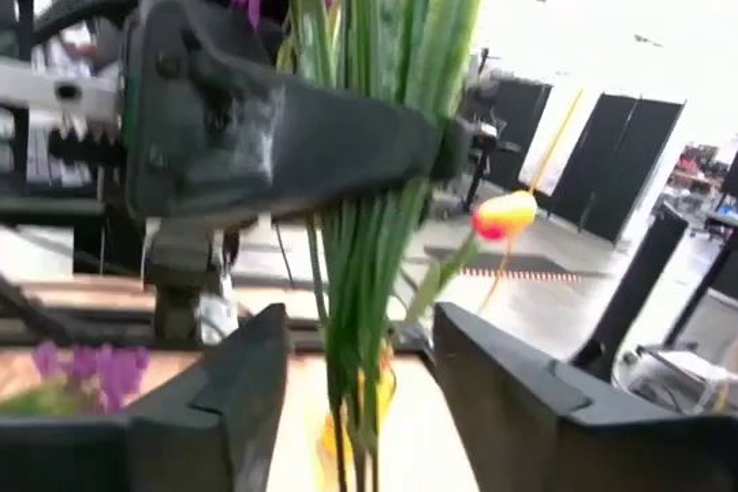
Suppose a grasp at the current spot misses the purple sprig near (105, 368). Seen from the camera, which side of the empty grasp is the purple sprig on, left or right? Left
If the frame stays fixed, which way must the picture move to put the purple sprig in the centre, right or left? Right
